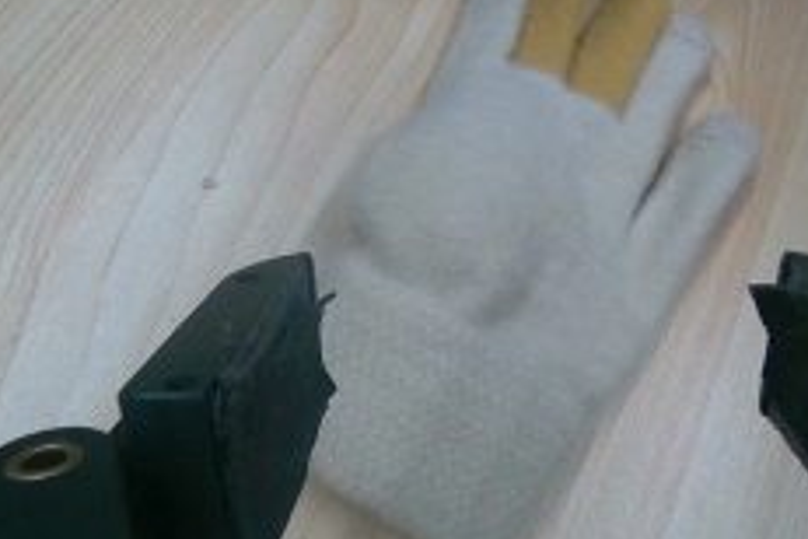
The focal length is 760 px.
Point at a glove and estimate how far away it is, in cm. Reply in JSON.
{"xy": [515, 225], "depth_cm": 19.1}
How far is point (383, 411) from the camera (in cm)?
17.6
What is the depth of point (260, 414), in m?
0.082
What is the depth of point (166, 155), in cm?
21.1
